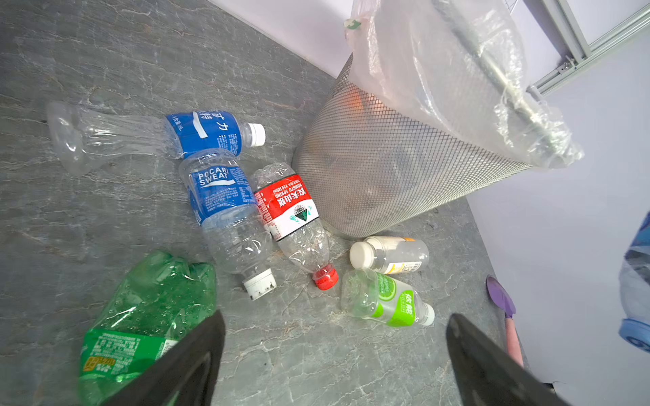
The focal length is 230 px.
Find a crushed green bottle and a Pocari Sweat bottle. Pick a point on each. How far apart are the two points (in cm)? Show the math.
Crushed green bottle: at (163, 299), depth: about 20.1 cm
Pocari Sweat bottle: at (222, 199), depth: about 24.1 cm
Offset in the image plane: about 8.9 cm
Depth offset = 24.1 - 20.1 = 4.0 cm
Total distance = sqrt(offset in the image plane^2 + depth offset^2) = sqrt(8.9^2 + 4.0^2) = 9.8 cm
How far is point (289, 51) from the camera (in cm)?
53.6
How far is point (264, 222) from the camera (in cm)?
26.7
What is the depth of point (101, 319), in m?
0.180
